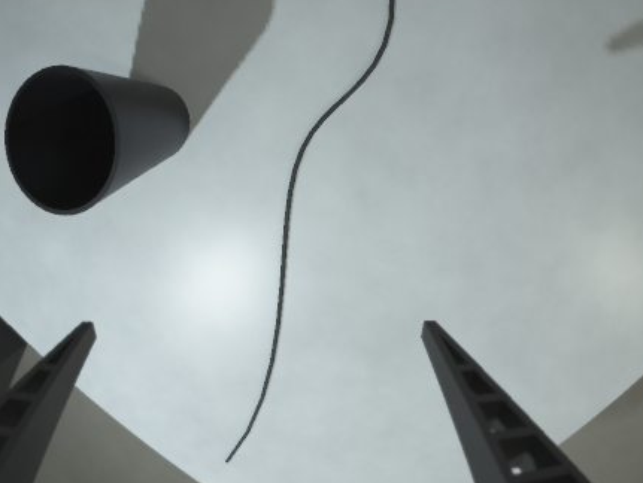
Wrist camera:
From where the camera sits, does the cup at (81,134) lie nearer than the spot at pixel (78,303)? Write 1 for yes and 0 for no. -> 1
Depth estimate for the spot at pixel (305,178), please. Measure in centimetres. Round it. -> Its depth is about 32 centimetres.
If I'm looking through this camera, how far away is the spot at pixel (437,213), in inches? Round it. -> I'd say 12 inches.
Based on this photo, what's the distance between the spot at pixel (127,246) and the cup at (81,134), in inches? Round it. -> I'd say 4 inches.
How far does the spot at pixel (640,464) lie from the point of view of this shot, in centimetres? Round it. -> It's 121 centimetres away.
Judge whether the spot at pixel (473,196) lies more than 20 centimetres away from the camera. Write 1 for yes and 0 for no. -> 1
